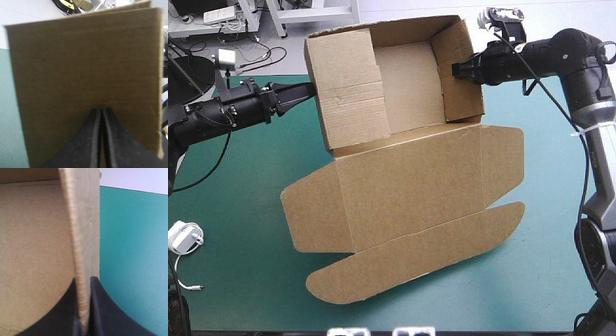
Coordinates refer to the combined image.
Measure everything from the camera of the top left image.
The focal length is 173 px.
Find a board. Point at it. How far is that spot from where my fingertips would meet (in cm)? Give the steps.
Where the fingertips would meet: at (102, 120), depth ≈ 12.0 cm
Board: at (87, 63), depth ≈ 11.4 cm
Forward = object depth - fingertip depth = 11.4 - 12.0 = -0.6 cm
Right of the fingertips ≈ -1.0 cm
Down from the fingertips ≈ -4.0 cm
Distance = √(forward² + right² + down²) = √((-0.6)² + (-1.0)² + (-4.0)²) = 4.2 cm
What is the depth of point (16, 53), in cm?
12.0
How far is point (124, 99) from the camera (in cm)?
11.7
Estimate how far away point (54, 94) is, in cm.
12.2
